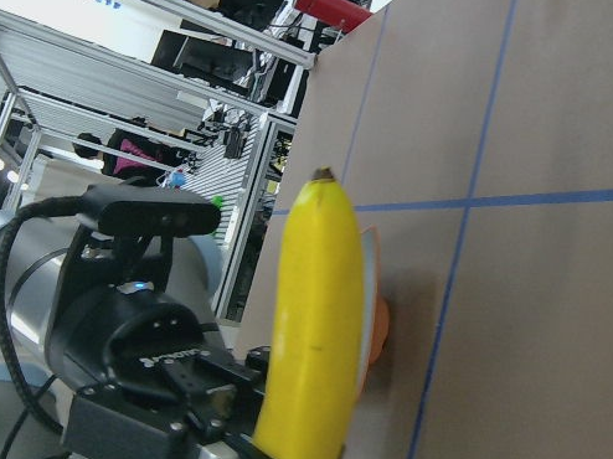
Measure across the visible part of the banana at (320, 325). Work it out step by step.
Physical size ≈ 4.5 cm
Endpoints: (274, 319), (361, 332)
Apparent size = √((361 − 274)² + (332 − 319)²) = 88 px
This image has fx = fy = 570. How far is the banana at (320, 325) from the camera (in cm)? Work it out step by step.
Distance = focal length × physical size ÷ apparent size = 570 × 4.5 ÷ 88 = 29.1 cm
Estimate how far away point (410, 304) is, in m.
0.690
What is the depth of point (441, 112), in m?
0.764
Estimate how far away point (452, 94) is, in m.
0.750
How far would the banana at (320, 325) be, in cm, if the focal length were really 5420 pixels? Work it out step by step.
Distance = focal length × physical size ÷ apparent size = 5420 × 4.5 ÷ 88 = 277.2 cm
